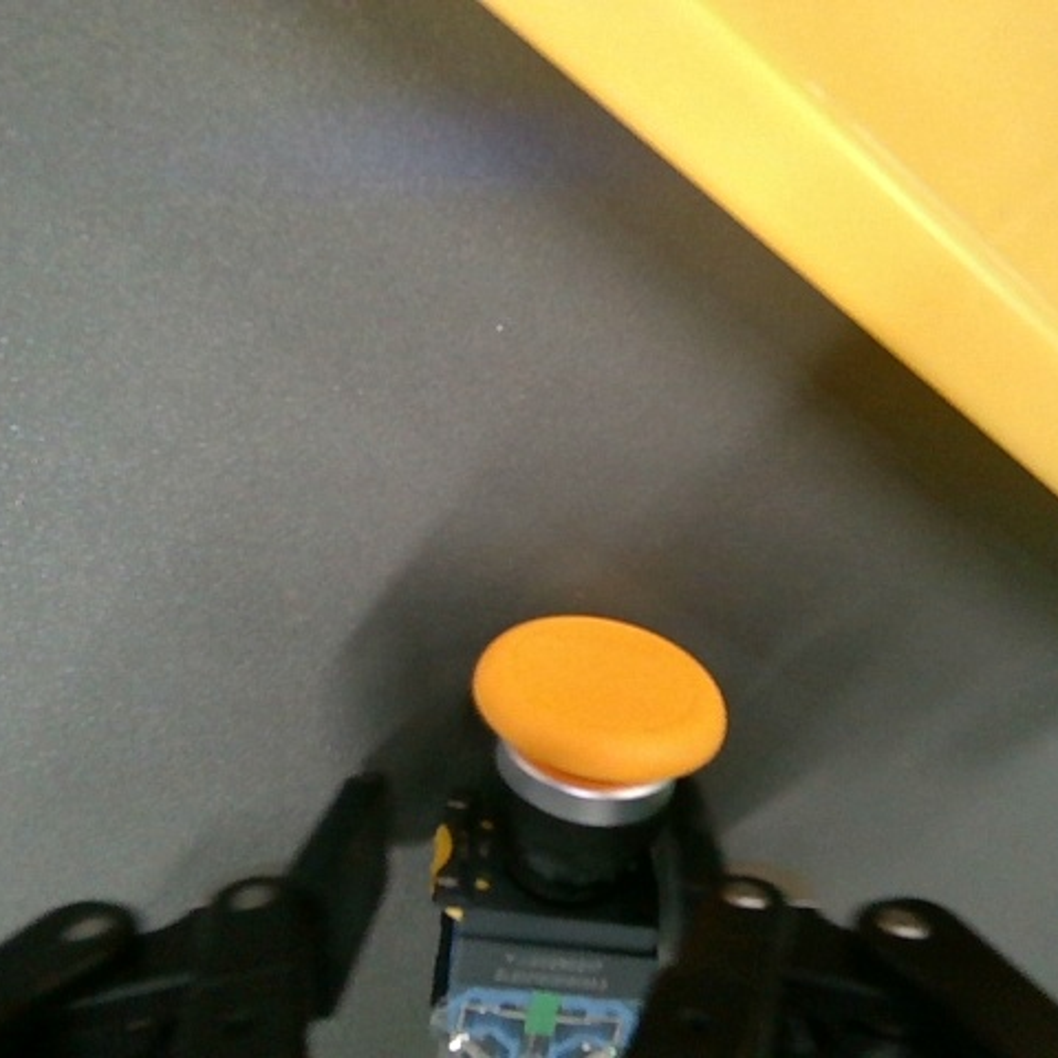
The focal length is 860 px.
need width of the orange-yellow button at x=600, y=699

Approximately 1.4 inches.

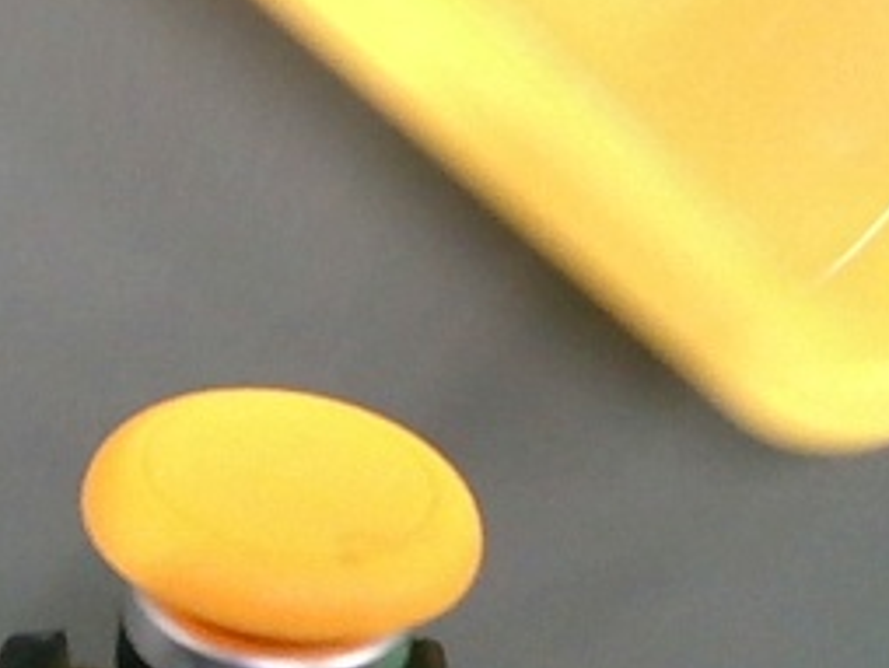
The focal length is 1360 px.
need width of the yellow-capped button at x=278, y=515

Approximately 1.5 inches.

